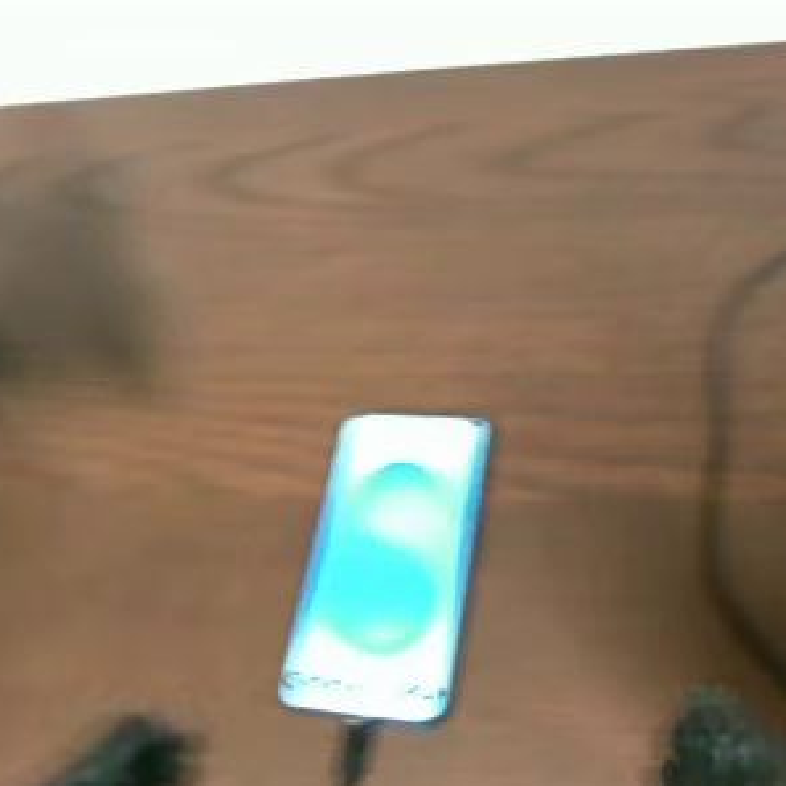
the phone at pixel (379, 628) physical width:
7.8cm
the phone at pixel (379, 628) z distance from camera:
39.8cm
